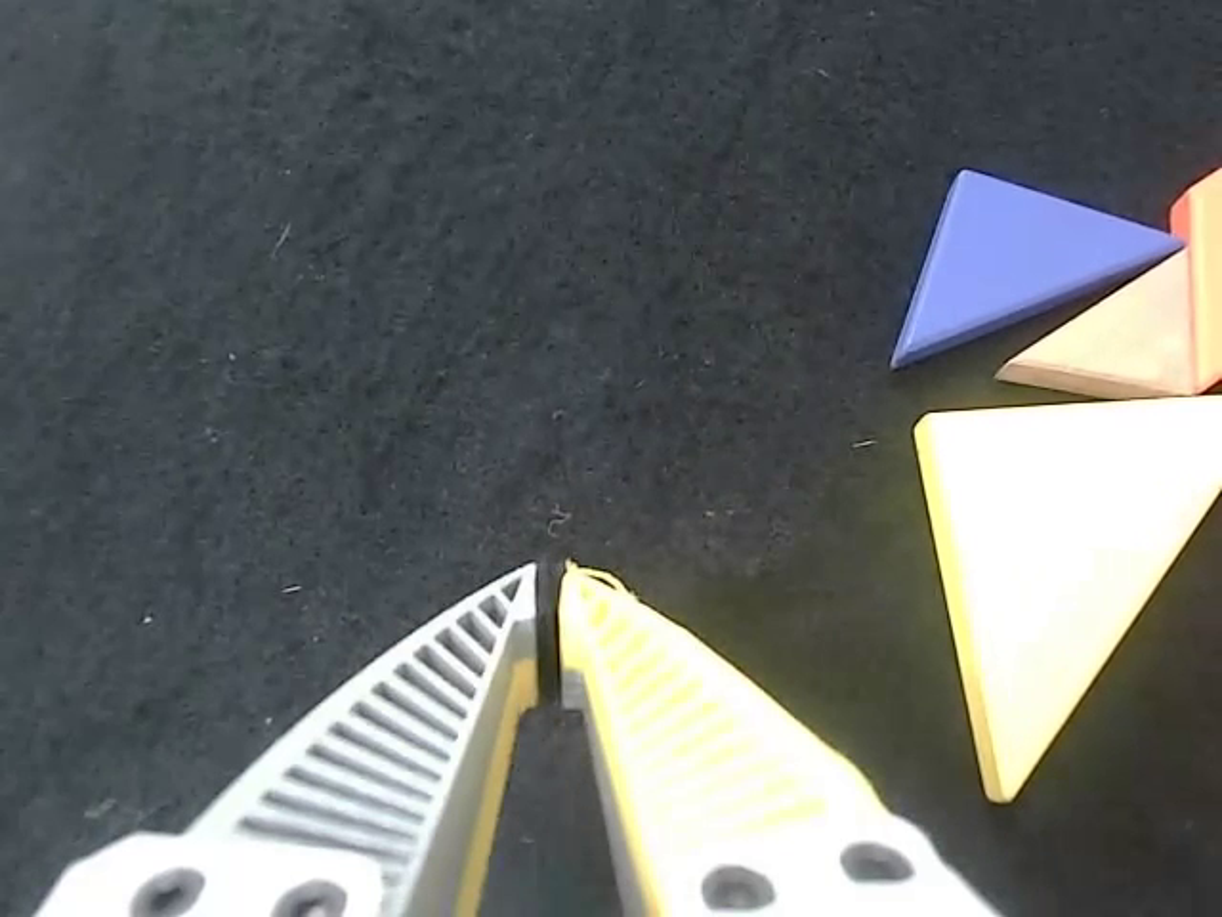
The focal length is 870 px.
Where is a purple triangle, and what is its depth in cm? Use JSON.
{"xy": [1012, 258], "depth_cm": 17.1}
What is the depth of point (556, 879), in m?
0.142
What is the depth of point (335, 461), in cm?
16.6
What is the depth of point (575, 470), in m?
0.165
